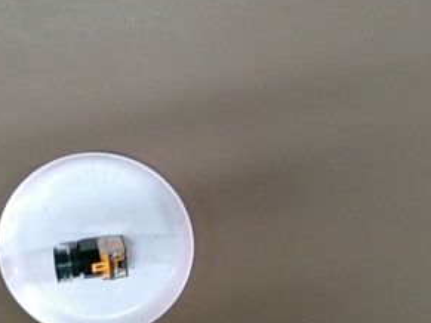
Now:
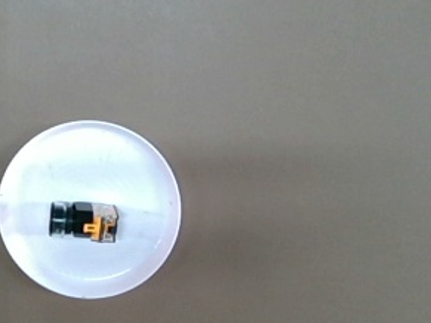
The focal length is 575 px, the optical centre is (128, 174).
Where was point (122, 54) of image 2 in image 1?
[95, 78]
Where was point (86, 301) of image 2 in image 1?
out of view
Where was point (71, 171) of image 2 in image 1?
[68, 209]
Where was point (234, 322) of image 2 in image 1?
out of view
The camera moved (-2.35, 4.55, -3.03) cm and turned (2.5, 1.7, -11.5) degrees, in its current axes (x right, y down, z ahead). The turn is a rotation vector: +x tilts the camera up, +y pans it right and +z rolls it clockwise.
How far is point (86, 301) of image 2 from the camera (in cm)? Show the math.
Same point in image 1: out of view, so can't triangulate
Depth by eye ≈ 58.5 cm
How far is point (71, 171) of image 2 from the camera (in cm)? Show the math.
Same point in image 1: (68, 209)
Lens distortion: small
Without the rotation = (68, 209) rotated by (-2.5, -1.7, 11.5) degrees = (42, 220)
Parallax in y = 220 − 171 = 49 px
Pixels from centre = 220 − 174 = 46 px
Depth = (focal length × move down − pixels from centre × move ahead) / parallax = (575 × 4.55 − 46 × (-3.03)) / 49 = (2616.25 − (-139.38)) / 49 = 2755.63 / 49 = 56.2 cm
